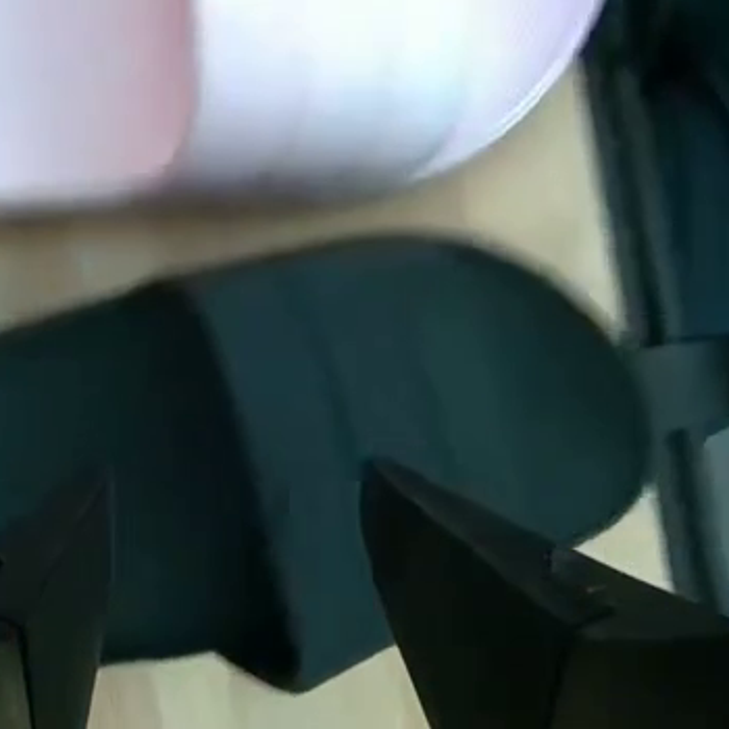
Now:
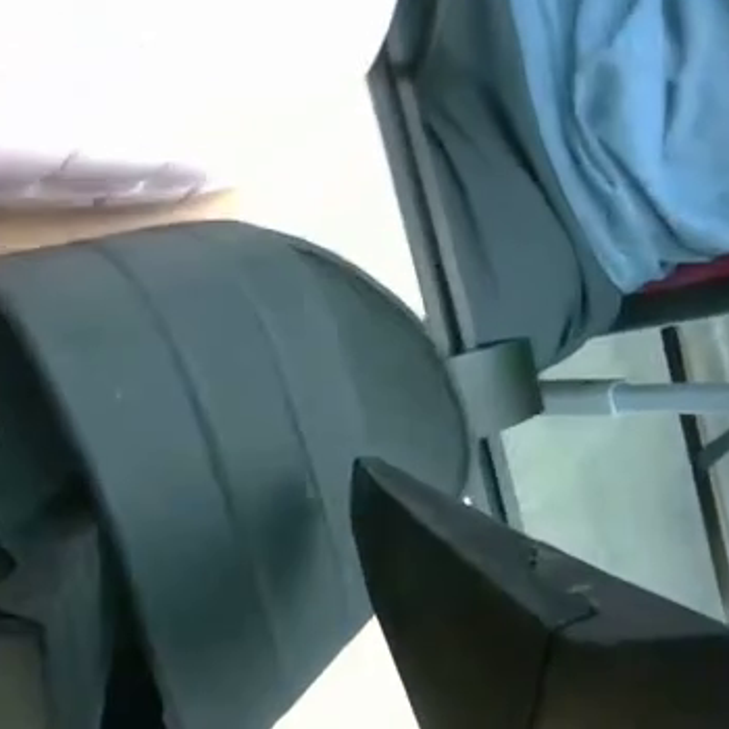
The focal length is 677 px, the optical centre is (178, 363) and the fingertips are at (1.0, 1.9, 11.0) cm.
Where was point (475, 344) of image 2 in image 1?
[679, 336]
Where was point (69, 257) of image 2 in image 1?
[256, 275]
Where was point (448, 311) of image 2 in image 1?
[648, 302]
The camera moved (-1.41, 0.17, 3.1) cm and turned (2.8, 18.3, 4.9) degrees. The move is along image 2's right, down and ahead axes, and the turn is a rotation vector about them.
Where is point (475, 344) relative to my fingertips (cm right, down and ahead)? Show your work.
Match in image 1: (679, 336)
Lens distortion: small
With the camera's turn undone = (679, 336) rotated by (-2.8, -18.3, -4.9) degrees = (398, 343)
Shift in x = 398 - 475 = -77 px
Pixels from centre = 398 - 178 = 220 px
Depth = (focal length × move right - pixels from centre × move ahead) / shift = (677 × (-1.41) - 220 × 3.1) / (-77) = (-954.57 - 682) / (-77) = -1636.57 / (-77) = 21.3 cm
Right of the camera = (x - centre x) × depth / focal length = (475 - 178) × 21.3 / 677 = 9.3 cm
Down from the camera = (y - centre y) × depth / focal length = (344 - 363) × 21.3 / 677 = -0.6 cm
Offset = (right, down, depth) - fingertips = (9.3, -0.6, 21.3) - (1.0, 1.9, 11.0) = (8.3, -2.5, 10.3) cm
If I closed now, would that point be between the fingertips? no
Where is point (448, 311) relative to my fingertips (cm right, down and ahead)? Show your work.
Match in image 1: (648, 302)
Lens distortion: small
With the camera's turn undone = (648, 302) rotated by (-2.8, -18.3, -4.9) degrees = (373, 316)
Shift in x = 373 - 448 = -75 px
Pixels from centre = 373 - 178 = 195 px
Depth = (focal length × move right - pixels from centre × move ahead) / shift = (677 × (-1.41) - 195 × 3.1) / (-75) = (-954.57 - 604.5) / (-75) = -1559.07 / (-75) = 20.8 cm
Right of the camera = (x - centre x) × depth / focal length = (448 - 178) × 20.8 / 677 = 8.3 cm
Down from the camera = (y - centre y) × depth / focal length = (311 - 363) × 20.8 / 677 = -1.6 cm
Offset = (right, down, depth) - fingertips = (8.3, -1.6, 20.8) - (1.0, 1.9, 11.0) = (7.3, -3.5, 9.8) cm
If I closed now, would that point be between the fingertips? no
